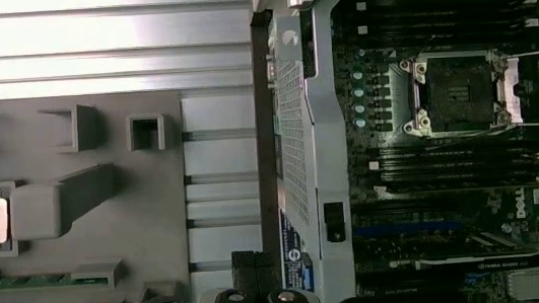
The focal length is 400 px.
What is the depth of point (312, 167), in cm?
20.8
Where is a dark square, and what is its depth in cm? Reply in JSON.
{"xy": [459, 84], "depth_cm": 35.1}
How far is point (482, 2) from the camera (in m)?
0.353
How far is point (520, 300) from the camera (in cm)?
35.0
